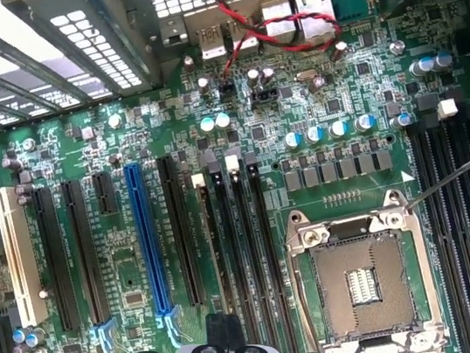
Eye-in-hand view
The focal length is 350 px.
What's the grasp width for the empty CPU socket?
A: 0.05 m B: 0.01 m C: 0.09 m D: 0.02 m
A: 0.05 m
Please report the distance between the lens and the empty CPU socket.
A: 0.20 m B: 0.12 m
A: 0.20 m
